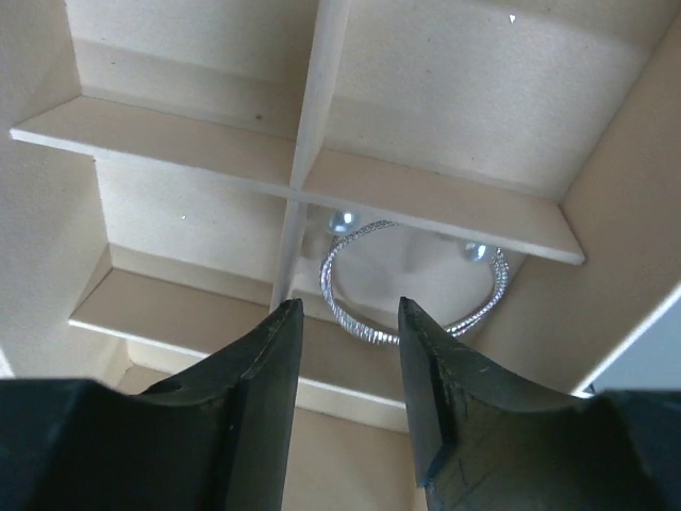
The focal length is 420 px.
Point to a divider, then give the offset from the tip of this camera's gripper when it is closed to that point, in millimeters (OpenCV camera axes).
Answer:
[426,203], offset (21, -34, -34)

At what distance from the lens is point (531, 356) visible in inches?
4.93

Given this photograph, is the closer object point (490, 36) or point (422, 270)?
point (490, 36)

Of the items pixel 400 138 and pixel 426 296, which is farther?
pixel 426 296

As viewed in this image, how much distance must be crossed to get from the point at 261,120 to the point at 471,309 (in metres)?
0.10

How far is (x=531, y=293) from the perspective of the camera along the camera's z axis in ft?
0.44

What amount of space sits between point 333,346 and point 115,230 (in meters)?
0.10

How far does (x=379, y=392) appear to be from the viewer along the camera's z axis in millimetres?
160

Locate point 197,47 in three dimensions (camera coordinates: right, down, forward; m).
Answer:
(-0.043, -0.061, 0.120)

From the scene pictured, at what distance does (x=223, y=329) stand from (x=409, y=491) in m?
0.12

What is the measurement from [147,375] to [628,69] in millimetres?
242

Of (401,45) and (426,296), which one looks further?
(426,296)

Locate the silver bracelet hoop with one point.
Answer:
[356,328]

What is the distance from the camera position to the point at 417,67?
0.12m

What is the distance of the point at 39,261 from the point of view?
0.14 m

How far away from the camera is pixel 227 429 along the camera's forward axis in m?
0.06

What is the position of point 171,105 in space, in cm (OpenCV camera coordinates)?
(-5.6, -4.8, 13.2)

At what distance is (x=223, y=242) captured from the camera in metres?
0.16

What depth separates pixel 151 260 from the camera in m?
0.17
